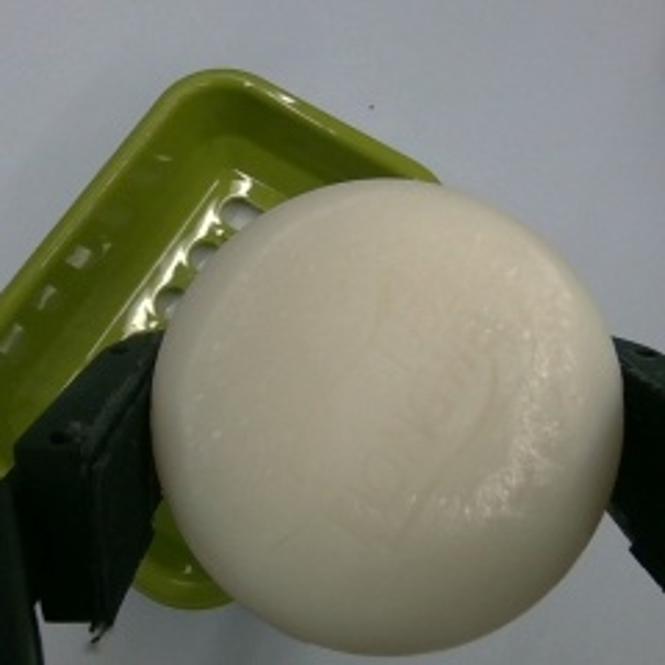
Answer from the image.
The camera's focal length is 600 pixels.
Estimate depth: the round white soap bar at pixel (389,422). Measure in cm. Digits only.
Answer:
7.3
How wide is the round white soap bar at pixel (389,422) from the gripper's point of view? Measure in cm. Digits only.
Answer:
5.9
